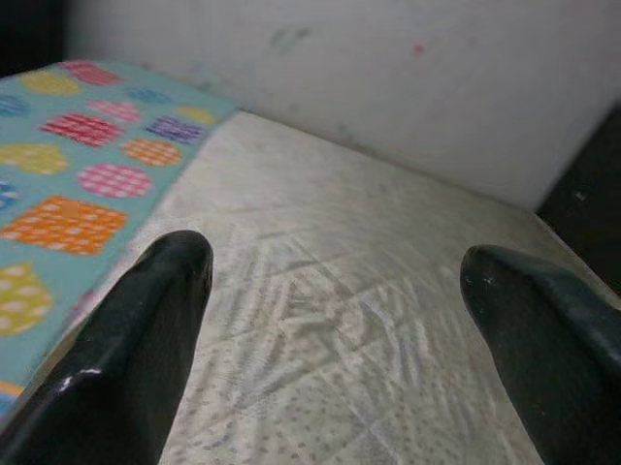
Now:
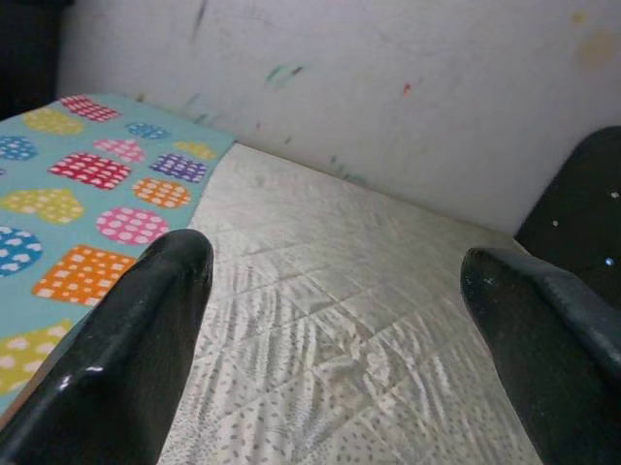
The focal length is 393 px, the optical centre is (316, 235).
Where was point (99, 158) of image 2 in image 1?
[93, 118]
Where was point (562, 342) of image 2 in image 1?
on the gripper
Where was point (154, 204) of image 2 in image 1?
[142, 162]
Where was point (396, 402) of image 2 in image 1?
[364, 361]
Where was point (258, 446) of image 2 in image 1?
[202, 389]
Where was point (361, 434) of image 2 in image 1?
[317, 388]
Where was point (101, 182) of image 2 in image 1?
[91, 140]
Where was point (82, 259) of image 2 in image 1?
[56, 208]
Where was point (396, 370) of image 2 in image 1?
[371, 330]
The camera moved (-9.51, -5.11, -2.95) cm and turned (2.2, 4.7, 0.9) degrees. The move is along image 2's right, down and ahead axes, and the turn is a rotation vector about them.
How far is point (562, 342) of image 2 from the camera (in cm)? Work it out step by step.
Same point in image 1: it moves with the camera, so can't triangulate
Depth ≈ 6.7 cm
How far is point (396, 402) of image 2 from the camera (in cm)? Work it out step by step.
Same point in image 1: (364, 361)
Lens distortion: small
Without the rotation = (364, 361) rotated by (-2.2, -4.7, -0.9) degrees = (334, 376)
Shift in x = 334 - 396 = -62 px
Pixels from centre = 334 - 316 = 18 px
Depth = (focal length · move right - pixels from centre · move ahead) / shift = (393 · (-9.51) - 18 · (-2.95)) / (-62) = (-3737.43 - (-53.1)) / (-62) = -3684.33 / (-62) = 59.4 cm
